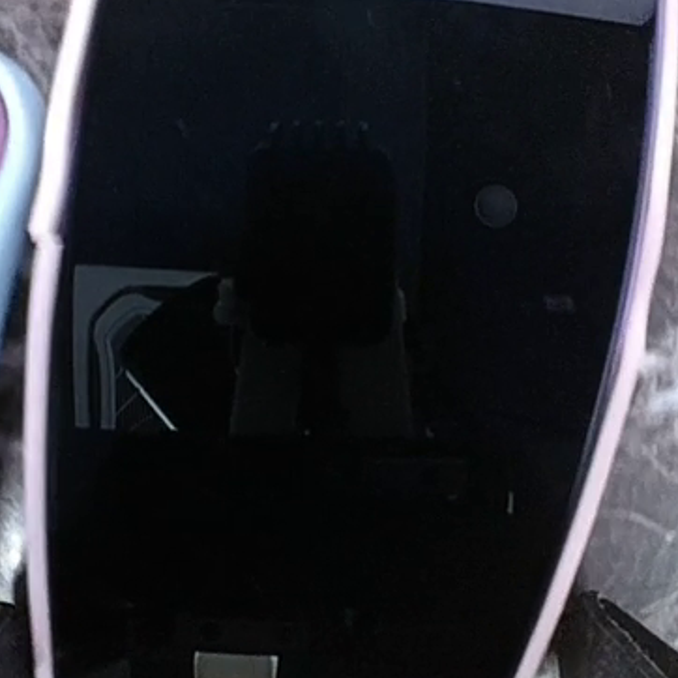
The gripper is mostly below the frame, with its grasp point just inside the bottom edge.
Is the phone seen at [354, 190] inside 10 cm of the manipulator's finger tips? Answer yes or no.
Yes.
